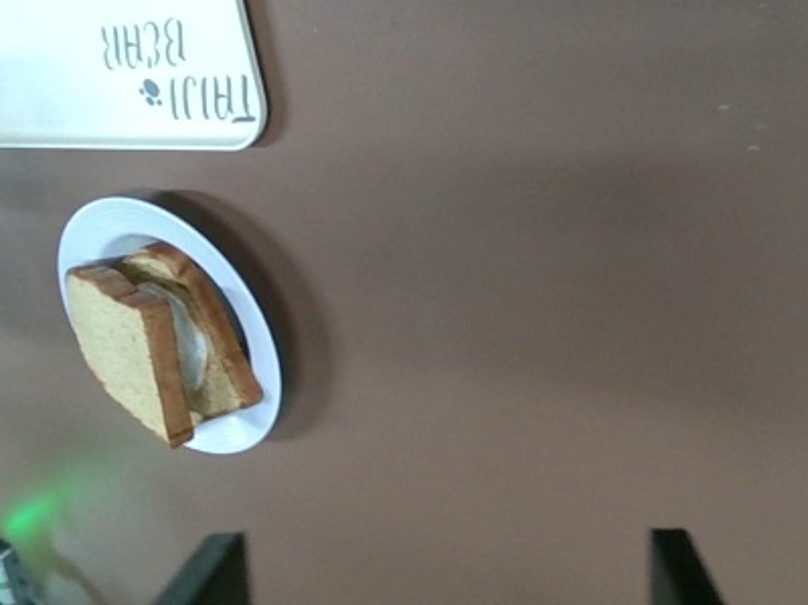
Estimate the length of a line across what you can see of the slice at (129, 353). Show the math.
Actual size: about 11.4 cm
Edge pixels: (113, 270), (144, 423)
Apparent size = sqrt((144 - 113)^2 + (423 - 270)^2) = 156 px
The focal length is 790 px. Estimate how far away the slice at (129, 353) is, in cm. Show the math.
Distance from the camera = focal length * actual size / apparent size = 790 * 11.4 / 156 = 57.7 cm
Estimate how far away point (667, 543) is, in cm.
14.3
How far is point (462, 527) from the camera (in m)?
0.59
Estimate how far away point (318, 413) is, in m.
0.61
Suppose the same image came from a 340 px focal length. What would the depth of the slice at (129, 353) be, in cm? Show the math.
Distance from the camera = focal length * actual size / apparent size = 340 * 11.4 / 156 = 24.8 cm
